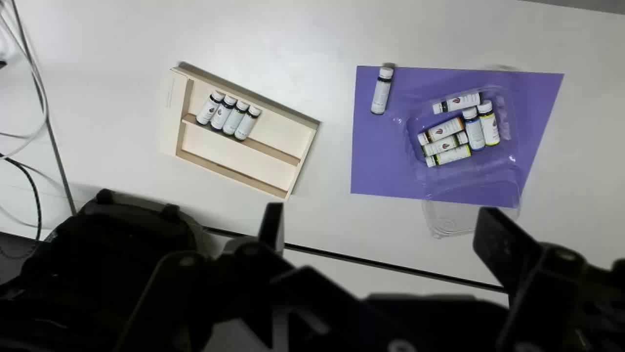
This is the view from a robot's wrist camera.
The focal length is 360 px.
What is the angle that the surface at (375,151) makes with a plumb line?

89°.

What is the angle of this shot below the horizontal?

58°.

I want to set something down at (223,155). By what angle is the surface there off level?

0°.

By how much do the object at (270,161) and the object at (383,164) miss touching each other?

6.7 centimeters.

